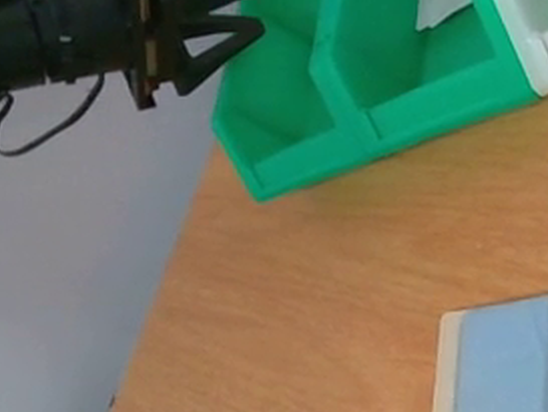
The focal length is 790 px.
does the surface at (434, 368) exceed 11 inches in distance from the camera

Yes.

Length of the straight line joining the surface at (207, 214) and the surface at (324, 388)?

The distance separating the surface at (207, 214) and the surface at (324, 388) is roughly 9.9 inches.

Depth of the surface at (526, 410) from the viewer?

The camera sees the surface at (526, 410) at a depth of 13.9 inches.

